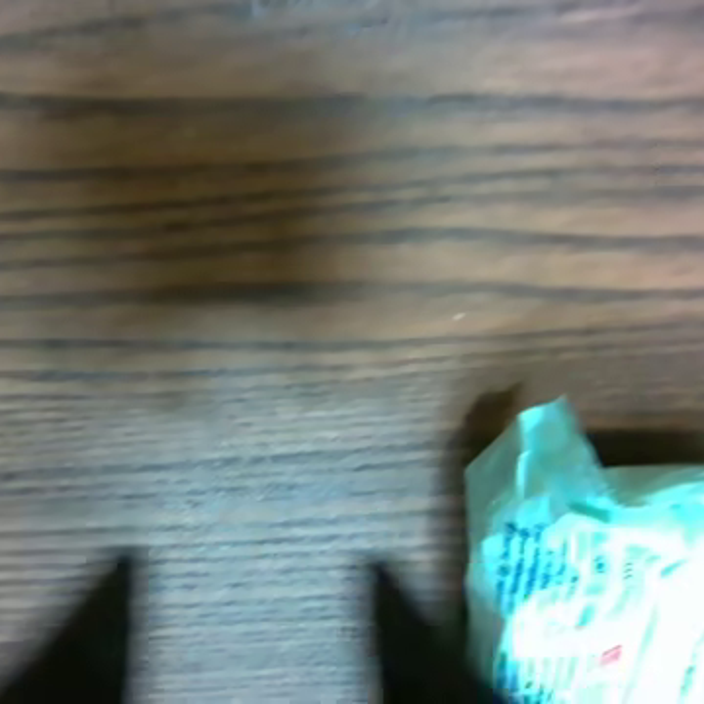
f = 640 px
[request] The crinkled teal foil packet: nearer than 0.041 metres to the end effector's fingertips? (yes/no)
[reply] no
